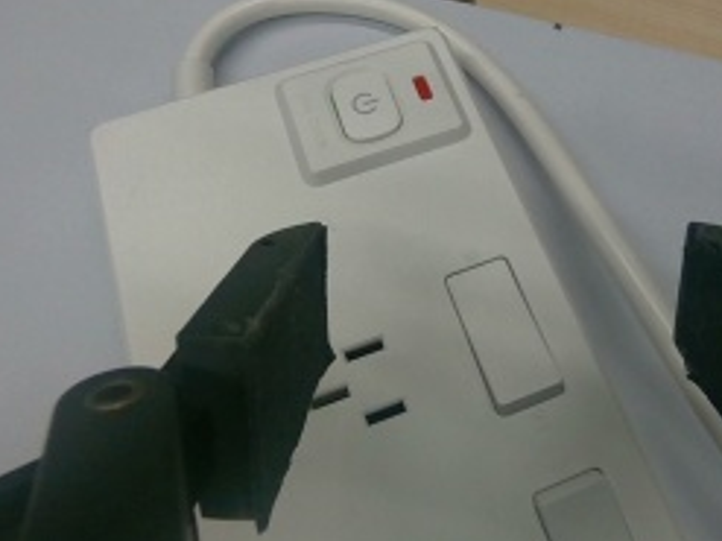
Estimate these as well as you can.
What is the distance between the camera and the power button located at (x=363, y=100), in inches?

5.6 inches

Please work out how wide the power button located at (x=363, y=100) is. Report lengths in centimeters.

1.3 centimeters

